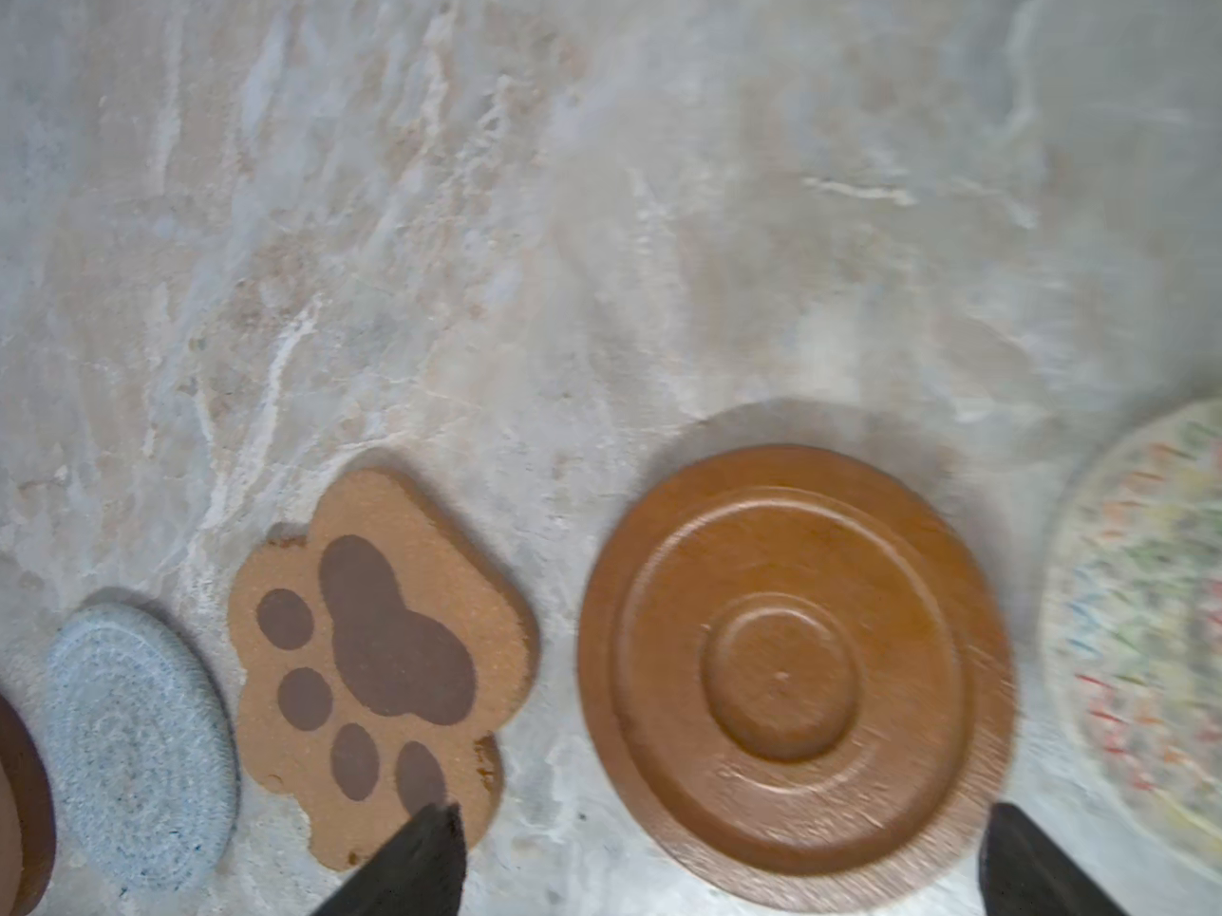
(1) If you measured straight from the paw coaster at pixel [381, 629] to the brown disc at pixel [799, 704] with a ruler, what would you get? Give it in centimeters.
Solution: About 13.3 cm.
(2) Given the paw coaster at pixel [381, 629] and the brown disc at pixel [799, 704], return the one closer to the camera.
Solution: The brown disc is closest.
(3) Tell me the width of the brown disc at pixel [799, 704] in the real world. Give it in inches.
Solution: I'd put it at 4.2 in.
